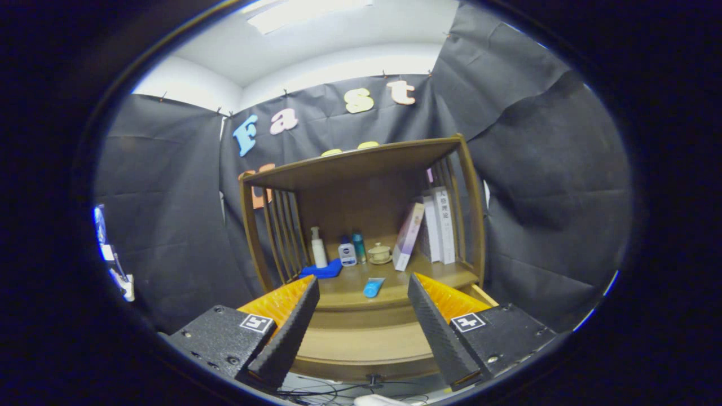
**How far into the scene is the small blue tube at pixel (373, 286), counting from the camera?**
39.8 cm

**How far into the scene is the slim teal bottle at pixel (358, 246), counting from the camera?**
66.6 cm

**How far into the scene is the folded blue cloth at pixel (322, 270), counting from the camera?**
55.9 cm

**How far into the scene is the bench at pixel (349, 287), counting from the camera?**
45.2 cm

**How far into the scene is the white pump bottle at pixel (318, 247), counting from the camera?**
65.8 cm

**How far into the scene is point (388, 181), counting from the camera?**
69.3 cm

